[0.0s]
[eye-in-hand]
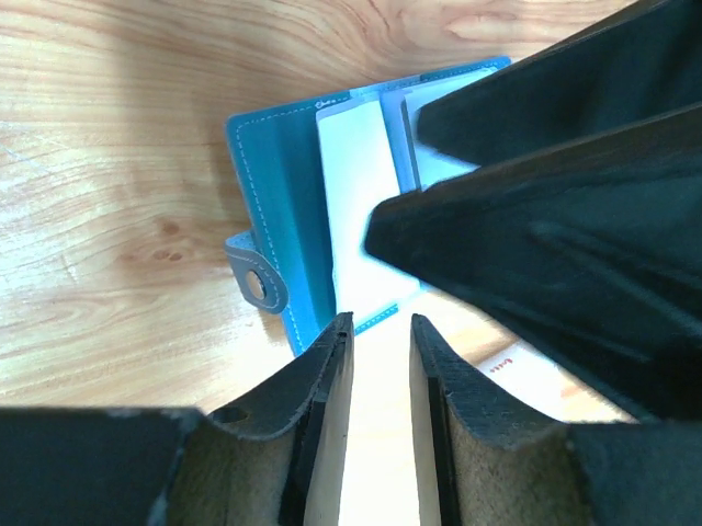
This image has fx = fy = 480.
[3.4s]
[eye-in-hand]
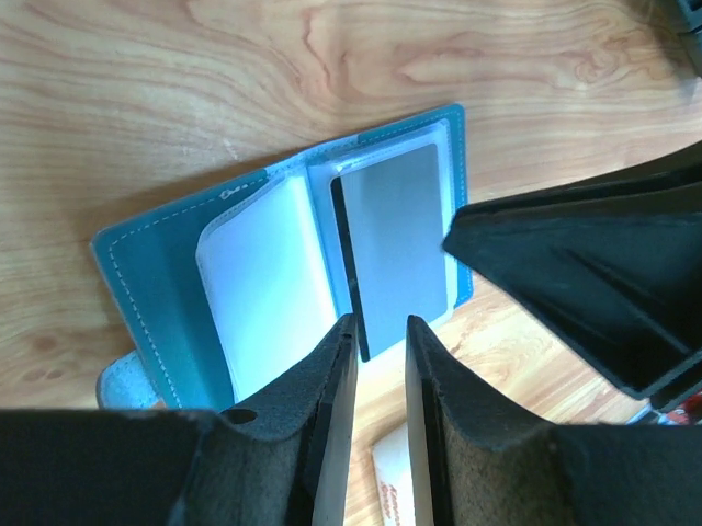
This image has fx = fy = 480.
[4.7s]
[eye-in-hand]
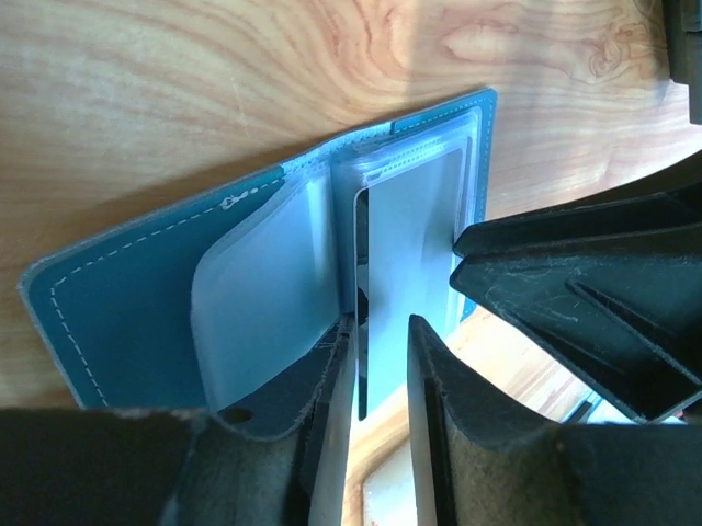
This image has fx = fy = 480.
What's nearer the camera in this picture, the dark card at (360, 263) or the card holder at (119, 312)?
The card holder.
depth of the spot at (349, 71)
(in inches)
5.1 inches.
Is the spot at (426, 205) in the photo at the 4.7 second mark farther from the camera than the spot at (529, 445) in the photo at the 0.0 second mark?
Yes.
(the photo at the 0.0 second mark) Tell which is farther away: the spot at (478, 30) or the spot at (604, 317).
The spot at (478, 30).
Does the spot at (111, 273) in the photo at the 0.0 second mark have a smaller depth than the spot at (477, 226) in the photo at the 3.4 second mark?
No.
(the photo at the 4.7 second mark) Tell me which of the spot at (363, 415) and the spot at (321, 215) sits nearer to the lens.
The spot at (321, 215).
